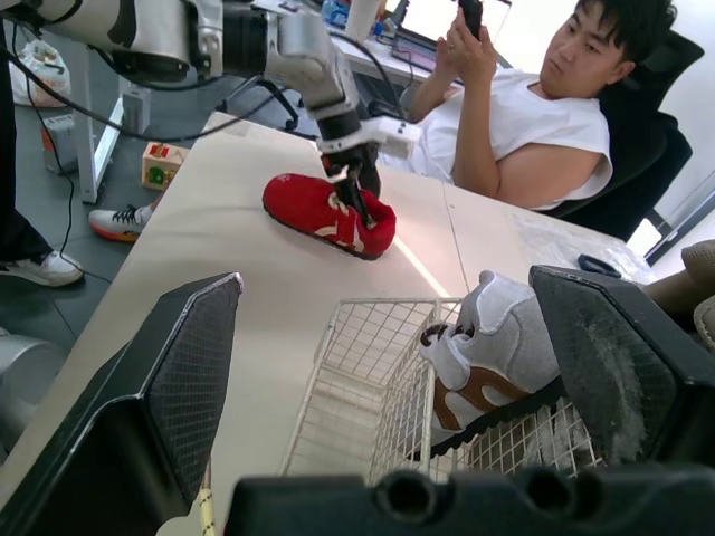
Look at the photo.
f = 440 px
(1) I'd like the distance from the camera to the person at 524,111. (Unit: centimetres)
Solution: ~86.2 cm.
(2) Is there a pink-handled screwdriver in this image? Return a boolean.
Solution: False
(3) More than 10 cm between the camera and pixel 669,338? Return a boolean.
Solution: False
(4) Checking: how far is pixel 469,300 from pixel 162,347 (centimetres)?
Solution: ~18.2 cm.
